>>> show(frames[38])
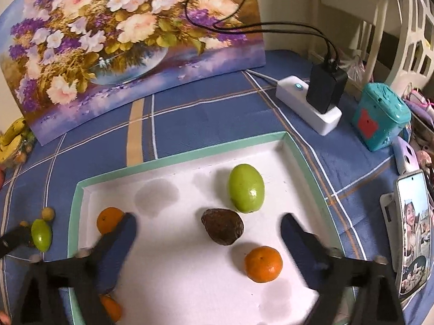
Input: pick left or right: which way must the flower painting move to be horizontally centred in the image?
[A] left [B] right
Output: B
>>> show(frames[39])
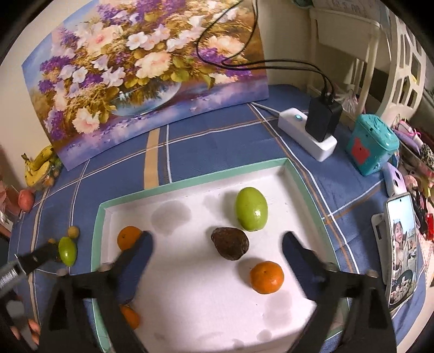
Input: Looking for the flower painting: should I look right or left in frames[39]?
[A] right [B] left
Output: B
